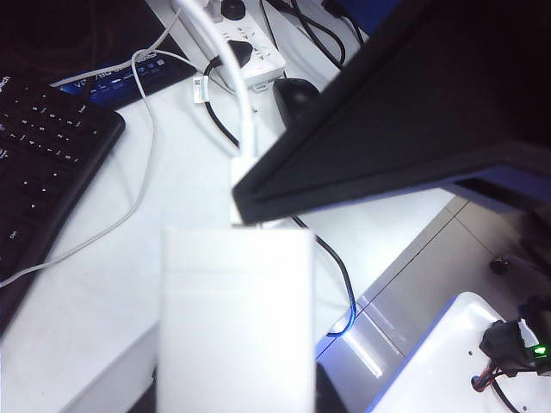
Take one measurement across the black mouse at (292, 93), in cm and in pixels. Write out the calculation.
Real size ≈ 5.7 cm
Endpoints: (278, 107), (306, 80)
Size in the image = √((306 − 278)² + (107 − 80)²) = 39 px
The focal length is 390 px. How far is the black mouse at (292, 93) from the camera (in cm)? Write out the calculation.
Depth = focal length × real size / size in the image = 390 × 5.7 / 39 = 57.0 cm
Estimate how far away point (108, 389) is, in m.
0.38
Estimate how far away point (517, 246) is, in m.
1.60
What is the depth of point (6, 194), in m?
0.36
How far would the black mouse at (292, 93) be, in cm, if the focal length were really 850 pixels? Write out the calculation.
Depth = focal length × real size / size in the image = 850 × 5.7 / 39 = 124.2 cm
